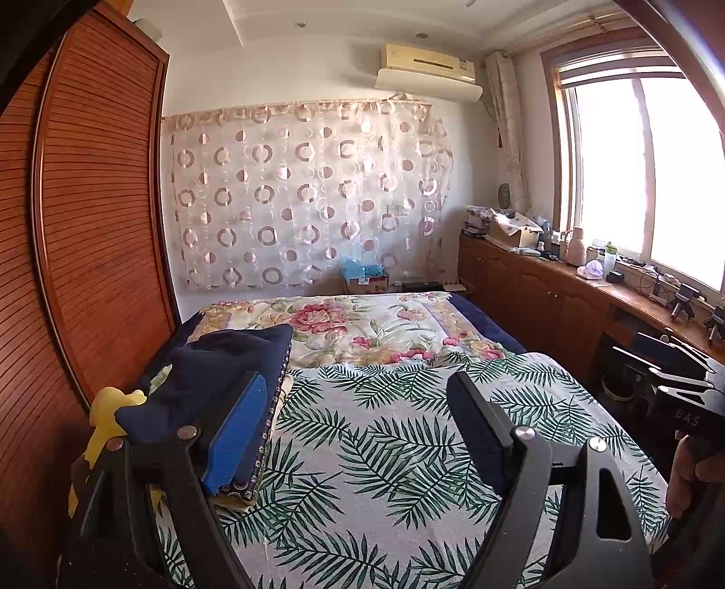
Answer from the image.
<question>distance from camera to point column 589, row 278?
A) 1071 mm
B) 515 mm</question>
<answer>A) 1071 mm</answer>
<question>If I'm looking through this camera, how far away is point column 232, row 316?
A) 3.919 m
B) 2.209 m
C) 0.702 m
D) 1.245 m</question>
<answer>D) 1.245 m</answer>
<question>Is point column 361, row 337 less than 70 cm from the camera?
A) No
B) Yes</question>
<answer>A) No</answer>
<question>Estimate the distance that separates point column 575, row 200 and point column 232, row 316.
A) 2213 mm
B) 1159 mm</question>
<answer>A) 2213 mm</answer>
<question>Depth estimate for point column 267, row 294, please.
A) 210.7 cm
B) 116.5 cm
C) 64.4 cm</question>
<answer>A) 210.7 cm</answer>
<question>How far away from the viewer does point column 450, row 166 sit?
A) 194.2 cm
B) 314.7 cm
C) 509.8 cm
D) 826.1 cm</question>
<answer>A) 194.2 cm</answer>
